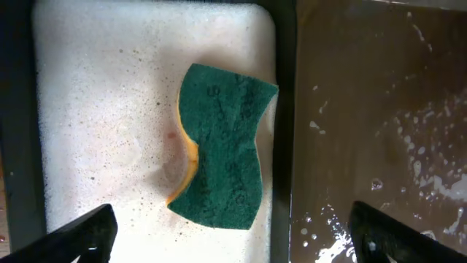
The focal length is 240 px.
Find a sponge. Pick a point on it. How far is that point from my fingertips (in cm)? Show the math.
Where the fingertips would meet: pixel (231, 215), depth: about 9.5 cm
Sponge: pixel (218, 146), depth: about 17.4 cm
Forward = object depth - fingertip depth = 17.4 - 9.5 = 7.9 cm
Right of the fingertips: about -1.0 cm
Down from the fingertips: about -2.3 cm
Straight-line distance = sqrt(forward^2 + right^2 + down^2) = sqrt(7.9^2 + (-1.0)^2 + (-2.3)^2) = 8.3 cm
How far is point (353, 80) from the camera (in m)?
0.221
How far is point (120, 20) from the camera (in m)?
0.176
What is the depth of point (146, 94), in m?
0.186
